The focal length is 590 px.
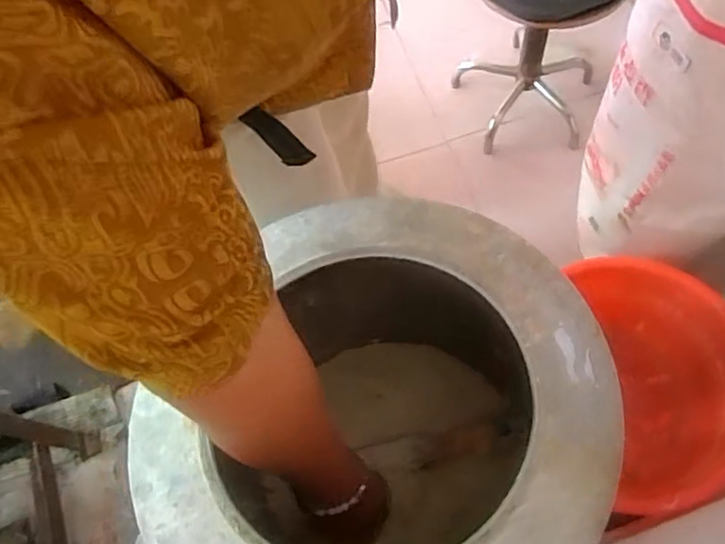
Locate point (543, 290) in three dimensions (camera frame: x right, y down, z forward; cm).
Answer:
(14.1, 1.5, 43.8)

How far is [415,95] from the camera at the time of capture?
1.457m

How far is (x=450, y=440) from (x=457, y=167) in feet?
2.831

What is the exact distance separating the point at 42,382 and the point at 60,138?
4.000 ft

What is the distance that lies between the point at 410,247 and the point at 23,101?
0.300 metres

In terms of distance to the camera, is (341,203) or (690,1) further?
(690,1)

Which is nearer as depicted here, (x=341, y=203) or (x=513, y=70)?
(x=341, y=203)

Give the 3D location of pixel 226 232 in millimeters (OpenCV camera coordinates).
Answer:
(-57, -16, 274)

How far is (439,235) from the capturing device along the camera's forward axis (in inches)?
18.45

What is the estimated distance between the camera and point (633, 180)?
961mm

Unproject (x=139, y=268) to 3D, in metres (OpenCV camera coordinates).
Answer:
(-0.087, 0.000, 0.256)

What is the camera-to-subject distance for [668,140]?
824 mm

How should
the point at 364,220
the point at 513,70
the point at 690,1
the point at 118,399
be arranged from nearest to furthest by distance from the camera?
the point at 364,220, the point at 690,1, the point at 118,399, the point at 513,70

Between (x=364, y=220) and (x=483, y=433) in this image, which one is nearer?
(x=364, y=220)

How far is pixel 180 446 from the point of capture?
1.395ft

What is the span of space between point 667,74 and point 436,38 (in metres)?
0.771

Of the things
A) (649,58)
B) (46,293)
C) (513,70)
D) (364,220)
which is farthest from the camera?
(513,70)

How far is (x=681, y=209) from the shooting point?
0.891 metres

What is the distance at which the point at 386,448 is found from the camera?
689mm

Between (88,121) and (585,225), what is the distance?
3.595 ft

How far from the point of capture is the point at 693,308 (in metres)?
0.951

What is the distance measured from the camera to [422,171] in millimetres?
1444

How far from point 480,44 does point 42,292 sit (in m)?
1.367
